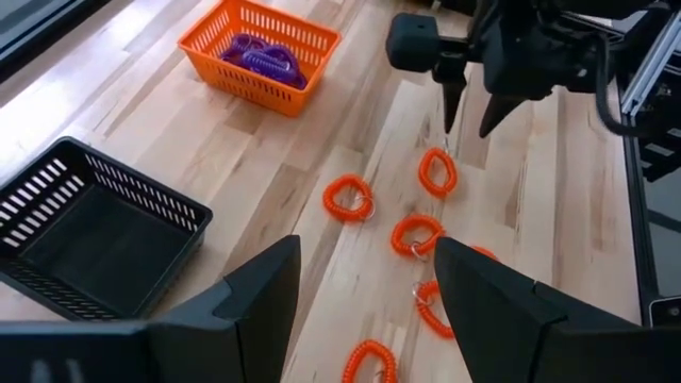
- sideways and up-down TCP shift to the orange basket near (237, 16): left 14.5 cm; up 12.0 cm
- forward distance from the fingertips along the gripper's axis to the black basket near (102, 230): 18.7 cm
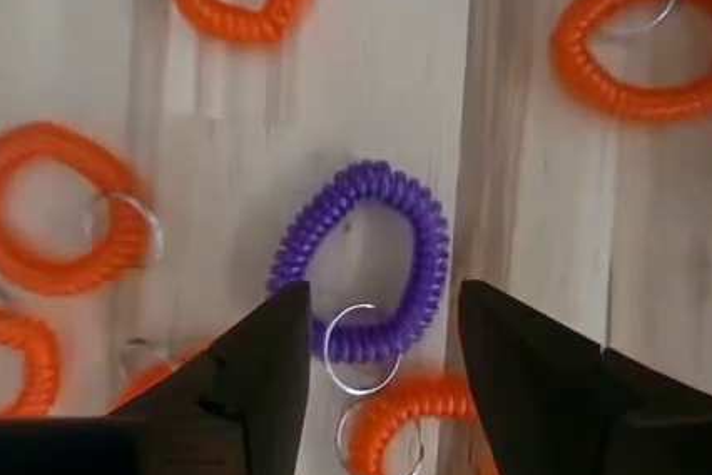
- sideways and up-down TCP shift to the purple spring keychain near (378, 342): left 0.1 cm; down 3.1 cm
- forward distance from the fingertips along the gripper's axis to the purple spring keychain near (378, 342): 3.1 cm
